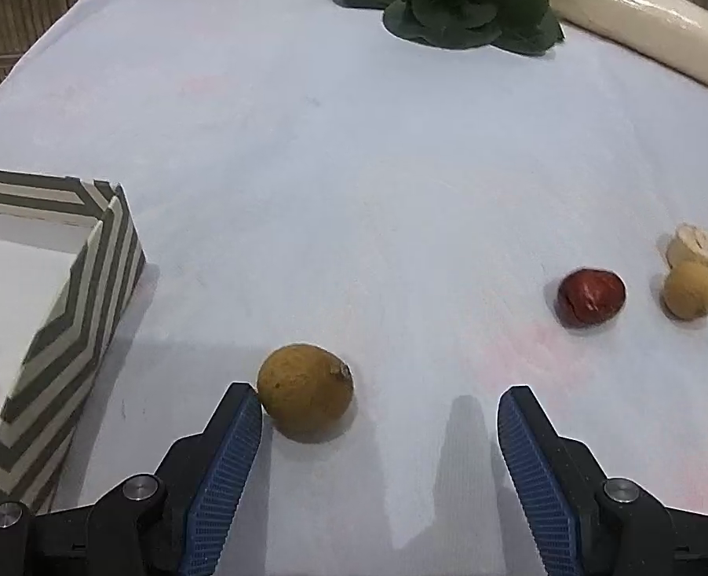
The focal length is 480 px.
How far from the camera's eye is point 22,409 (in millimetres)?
92

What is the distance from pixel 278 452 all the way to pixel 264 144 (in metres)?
0.134

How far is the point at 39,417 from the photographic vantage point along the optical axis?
100 millimetres

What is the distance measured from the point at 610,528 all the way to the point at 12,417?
0.125m

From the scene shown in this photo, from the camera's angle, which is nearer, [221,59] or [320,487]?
[320,487]

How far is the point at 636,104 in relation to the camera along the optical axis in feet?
0.919

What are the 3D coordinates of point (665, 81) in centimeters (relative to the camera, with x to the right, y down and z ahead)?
(26.2, -17.5, 32.1)

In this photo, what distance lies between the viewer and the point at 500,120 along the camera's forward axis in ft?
0.776

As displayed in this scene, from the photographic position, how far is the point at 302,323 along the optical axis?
15.3 cm

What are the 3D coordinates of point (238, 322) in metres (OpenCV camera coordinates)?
(-0.037, 0.011, 0.151)

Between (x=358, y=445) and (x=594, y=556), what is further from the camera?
(x=358, y=445)

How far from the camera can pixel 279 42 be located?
0.265 metres

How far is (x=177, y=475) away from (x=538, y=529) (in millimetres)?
72

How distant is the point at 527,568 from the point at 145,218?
0.577 ft

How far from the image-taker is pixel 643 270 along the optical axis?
18.4 cm

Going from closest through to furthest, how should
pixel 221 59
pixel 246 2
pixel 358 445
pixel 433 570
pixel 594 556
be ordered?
pixel 594 556 → pixel 433 570 → pixel 358 445 → pixel 221 59 → pixel 246 2

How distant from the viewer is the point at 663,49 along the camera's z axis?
328 millimetres

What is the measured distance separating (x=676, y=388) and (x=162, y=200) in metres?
0.212

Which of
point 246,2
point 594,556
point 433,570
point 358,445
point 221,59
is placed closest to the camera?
point 594,556

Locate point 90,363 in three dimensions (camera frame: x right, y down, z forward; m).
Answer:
(-0.077, 0.022, 0.126)

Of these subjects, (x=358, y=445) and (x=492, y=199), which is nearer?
(x=358, y=445)

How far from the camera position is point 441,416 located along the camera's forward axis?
0.454 ft

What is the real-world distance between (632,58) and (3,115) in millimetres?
469
